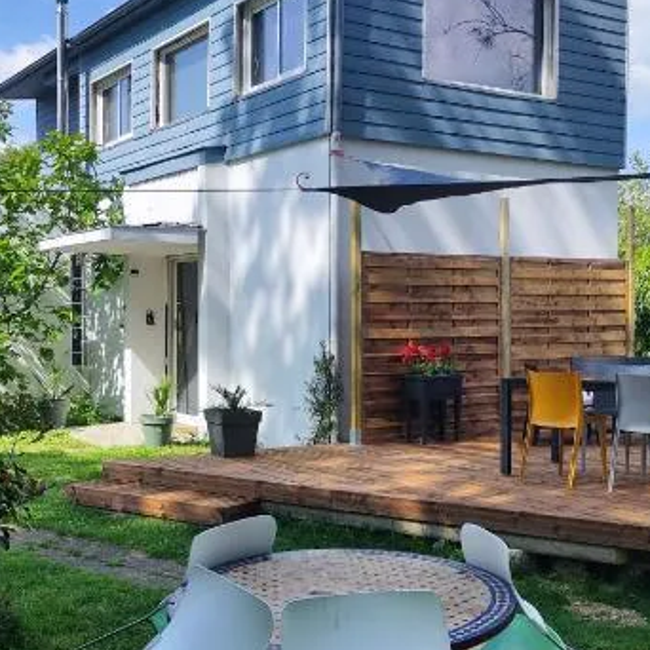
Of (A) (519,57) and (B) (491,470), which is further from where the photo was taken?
(A) (519,57)

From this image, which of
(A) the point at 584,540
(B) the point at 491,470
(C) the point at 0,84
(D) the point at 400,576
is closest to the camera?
(D) the point at 400,576

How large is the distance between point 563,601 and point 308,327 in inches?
193

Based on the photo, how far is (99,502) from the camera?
26.0ft

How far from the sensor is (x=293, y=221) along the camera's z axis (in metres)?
10.2

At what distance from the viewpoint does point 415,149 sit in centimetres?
1009

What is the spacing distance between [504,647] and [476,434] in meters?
7.09

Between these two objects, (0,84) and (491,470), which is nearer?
(491,470)

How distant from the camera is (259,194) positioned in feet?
35.3

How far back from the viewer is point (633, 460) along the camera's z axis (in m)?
8.42

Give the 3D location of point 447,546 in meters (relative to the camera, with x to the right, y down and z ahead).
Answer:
(0.76, 1.37, 6.49)

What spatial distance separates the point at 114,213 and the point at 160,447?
3.58m

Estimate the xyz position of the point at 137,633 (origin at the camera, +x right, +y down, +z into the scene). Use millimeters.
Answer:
(-865, 1427, 4796)

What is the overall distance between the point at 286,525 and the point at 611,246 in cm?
608

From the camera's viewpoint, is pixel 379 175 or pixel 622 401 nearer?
pixel 622 401

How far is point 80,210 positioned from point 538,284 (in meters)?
5.80

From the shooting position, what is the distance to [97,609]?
5.16 metres

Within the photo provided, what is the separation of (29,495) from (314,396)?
17.0ft

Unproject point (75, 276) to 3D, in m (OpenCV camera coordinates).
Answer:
(-3.37, -0.65, 14.19)

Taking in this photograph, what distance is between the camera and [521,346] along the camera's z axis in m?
10.5

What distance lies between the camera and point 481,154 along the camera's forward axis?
10.6m

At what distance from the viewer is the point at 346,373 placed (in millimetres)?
9581

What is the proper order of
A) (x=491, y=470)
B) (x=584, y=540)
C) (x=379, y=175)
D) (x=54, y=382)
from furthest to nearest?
1. (x=54, y=382)
2. (x=379, y=175)
3. (x=491, y=470)
4. (x=584, y=540)
